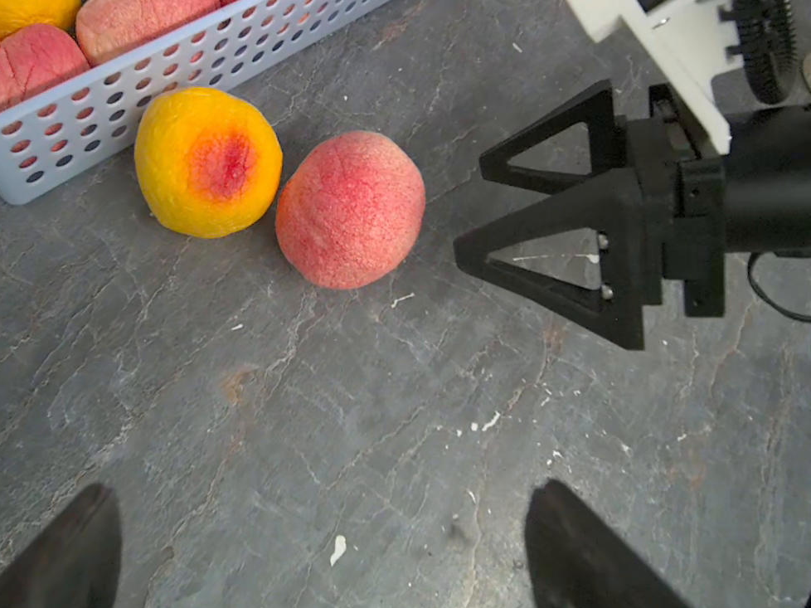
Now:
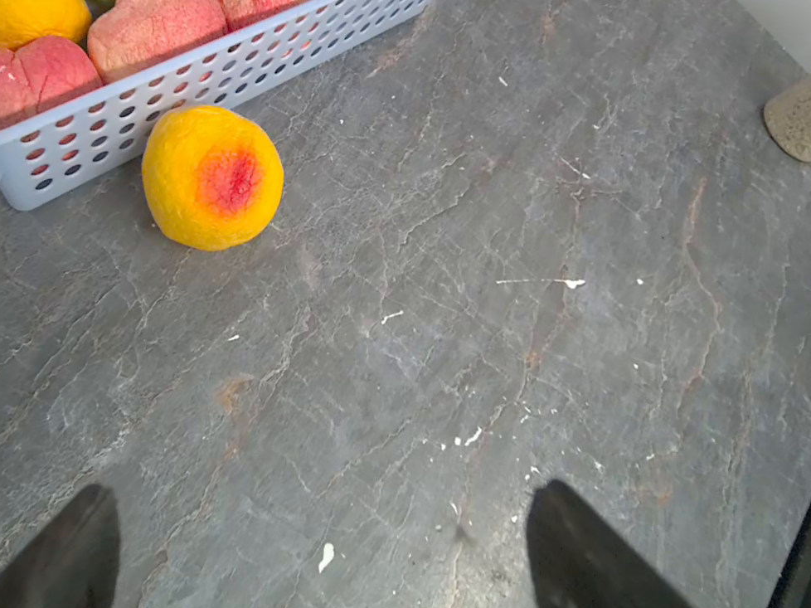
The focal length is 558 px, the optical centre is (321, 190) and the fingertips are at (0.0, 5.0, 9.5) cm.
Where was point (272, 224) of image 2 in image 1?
[273, 208]
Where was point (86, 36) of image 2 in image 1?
[74, 22]
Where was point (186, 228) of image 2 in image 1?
[180, 216]
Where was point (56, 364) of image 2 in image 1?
[56, 360]
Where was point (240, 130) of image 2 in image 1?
[233, 111]
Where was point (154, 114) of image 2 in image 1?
[145, 99]
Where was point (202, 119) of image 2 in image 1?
[192, 101]
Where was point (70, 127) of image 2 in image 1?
[54, 116]
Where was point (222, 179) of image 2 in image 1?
[215, 163]
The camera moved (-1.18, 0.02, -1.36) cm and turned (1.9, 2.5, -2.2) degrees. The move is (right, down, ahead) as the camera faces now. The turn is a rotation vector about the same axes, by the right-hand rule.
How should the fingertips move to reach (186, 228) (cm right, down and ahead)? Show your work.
In image 1: (180, 216)
Lens distortion: small
Corrected for the turn = (180, 216) rotated by (-1.9, -2.5, 2.2) degrees = (152, 229)
Disparity in x = 152 - 186 = -34 px
Pixels from centre = 152 - 321 = -169 px
Depth = (focal length * move right - pixels from centre * move ahead) / disparity = (558 * (-1.18) - (-169) * (-1.36)) / (-34) = (-658.44 - 229.84) / (-34) = -888.28 / (-34) = 26.1 cm
Right of the camera = (x - centre x) * depth / focal length = (186 - 321) * 26.1 / 558 = -6.3 cm
Down from the camera = (y - centre y) * depth / focal length = (228 - 190) * 26.1 / 558 = 1.8 cm
Offset = (right, down, depth) - fingertips = (-6.3, 1.8, 26.1) - (0.0, 5.0, 9.5) = (-6.3, -3.2, 16.6) cm
Between the fingers? no
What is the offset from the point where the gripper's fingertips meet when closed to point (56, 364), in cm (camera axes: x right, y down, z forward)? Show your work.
In image 1: (56, 360)
Lens distortion: small
Corrected for the turn = (56, 360) rotated by (-1.9, -2.5, 2.2) degrees = (16, 373)
Disparity in x = 16 - 56 = -40 px
Pixels from centre = 16 - 321 = -305 px
Depth = (focal length * move right - pixels from centre * move ahead) / disparity = (558 * (-1.18) - (-305) * (-1.36)) / (-40) = (-658.44 - 414.8) / (-40) = -1073.24 / (-40) = 26.8 cm
Right of the camera ≈ -12.7 cm
Down from the camera ≈ 7.8 cm
Offset = (right, down, depth) - fingertips = (-12.7, 7.8, 26.8) - (0.0, 5.0, 9.5) = (-12.7, 2.8, 17.3) cm
Between the fingers? no
